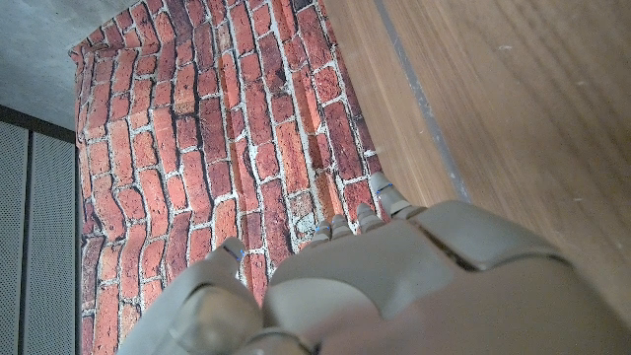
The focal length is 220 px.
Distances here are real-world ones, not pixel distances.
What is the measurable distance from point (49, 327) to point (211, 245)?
37.85 inches

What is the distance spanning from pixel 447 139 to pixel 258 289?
453 mm

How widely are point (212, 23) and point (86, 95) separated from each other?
17.74 inches

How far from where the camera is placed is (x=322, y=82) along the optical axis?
1.865 feet

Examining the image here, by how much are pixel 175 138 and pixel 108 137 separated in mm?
207

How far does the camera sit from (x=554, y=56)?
0.337ft

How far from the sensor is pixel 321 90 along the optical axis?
0.566m

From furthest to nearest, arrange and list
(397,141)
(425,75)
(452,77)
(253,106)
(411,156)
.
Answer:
1. (253,106)
2. (397,141)
3. (411,156)
4. (425,75)
5. (452,77)

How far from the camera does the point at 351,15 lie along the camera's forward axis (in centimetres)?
38.5

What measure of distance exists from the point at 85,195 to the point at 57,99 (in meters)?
0.869

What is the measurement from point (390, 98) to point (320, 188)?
25.6cm

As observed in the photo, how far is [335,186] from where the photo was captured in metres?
0.520

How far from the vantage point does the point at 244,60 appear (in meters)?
0.657

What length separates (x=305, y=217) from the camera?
50.6 cm

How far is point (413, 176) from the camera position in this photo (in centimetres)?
31.5

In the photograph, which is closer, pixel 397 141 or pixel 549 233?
pixel 549 233

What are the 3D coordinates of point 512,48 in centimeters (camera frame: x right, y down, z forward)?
(11.1, -6.8, 12.1)

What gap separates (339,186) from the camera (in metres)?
0.518

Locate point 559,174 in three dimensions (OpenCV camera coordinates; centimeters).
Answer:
(13.1, -0.5, 11.5)

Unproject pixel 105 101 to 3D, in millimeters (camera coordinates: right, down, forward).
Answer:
(-628, -231, 669)

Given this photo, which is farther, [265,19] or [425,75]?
[265,19]

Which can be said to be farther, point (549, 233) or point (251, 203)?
point (251, 203)

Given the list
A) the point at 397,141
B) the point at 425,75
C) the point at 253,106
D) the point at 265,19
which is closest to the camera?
the point at 425,75
